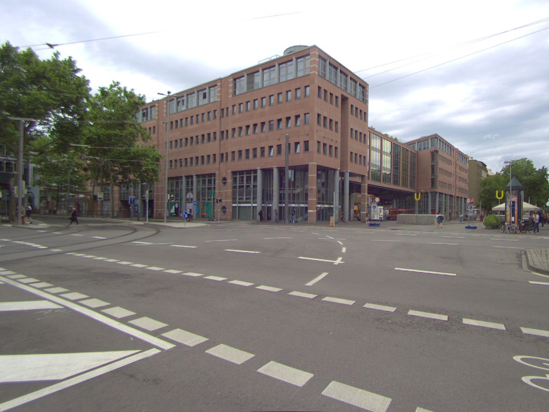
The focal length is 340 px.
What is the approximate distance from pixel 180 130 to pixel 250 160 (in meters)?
16.9

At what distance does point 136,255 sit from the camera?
9767mm

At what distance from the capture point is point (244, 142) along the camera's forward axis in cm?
4639

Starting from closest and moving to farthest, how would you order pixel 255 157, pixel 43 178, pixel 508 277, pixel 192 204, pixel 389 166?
1. pixel 508 277
2. pixel 255 157
3. pixel 192 204
4. pixel 43 178
5. pixel 389 166

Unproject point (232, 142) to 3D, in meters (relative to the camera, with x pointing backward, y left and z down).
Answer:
(-48.04, 5.94, -8.56)

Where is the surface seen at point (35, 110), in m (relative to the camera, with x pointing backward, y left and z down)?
(-29.19, 19.91, -7.67)

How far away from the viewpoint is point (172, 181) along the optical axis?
57.6 m

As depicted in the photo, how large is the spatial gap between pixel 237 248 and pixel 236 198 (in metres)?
36.5

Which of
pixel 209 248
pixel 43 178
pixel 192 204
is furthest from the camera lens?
pixel 43 178

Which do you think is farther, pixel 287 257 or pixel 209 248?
pixel 209 248

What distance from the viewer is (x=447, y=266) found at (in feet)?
30.1

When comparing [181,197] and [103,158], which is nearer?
[103,158]

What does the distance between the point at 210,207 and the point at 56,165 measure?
29.1m

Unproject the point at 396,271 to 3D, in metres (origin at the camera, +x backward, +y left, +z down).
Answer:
(-8.11, -2.98, 1.53)

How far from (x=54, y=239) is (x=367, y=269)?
43.4ft

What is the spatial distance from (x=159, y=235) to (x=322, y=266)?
458 inches

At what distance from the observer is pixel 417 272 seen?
804 centimetres

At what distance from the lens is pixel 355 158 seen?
48.0 meters

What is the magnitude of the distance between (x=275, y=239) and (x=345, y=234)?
5.87 meters

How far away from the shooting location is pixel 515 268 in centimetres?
894

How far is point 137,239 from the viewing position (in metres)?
14.9

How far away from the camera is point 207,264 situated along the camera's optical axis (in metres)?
8.40

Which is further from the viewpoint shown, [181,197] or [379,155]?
[379,155]
